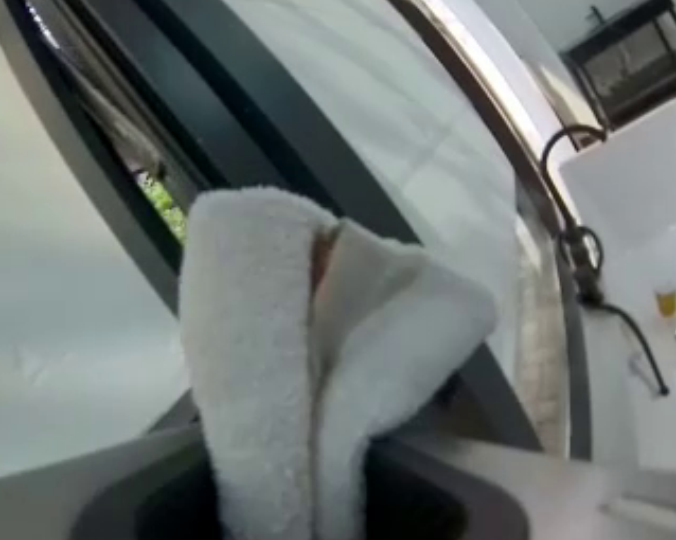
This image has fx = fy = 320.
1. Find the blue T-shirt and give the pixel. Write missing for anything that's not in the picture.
missing
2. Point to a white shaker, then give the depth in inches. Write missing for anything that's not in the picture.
missing
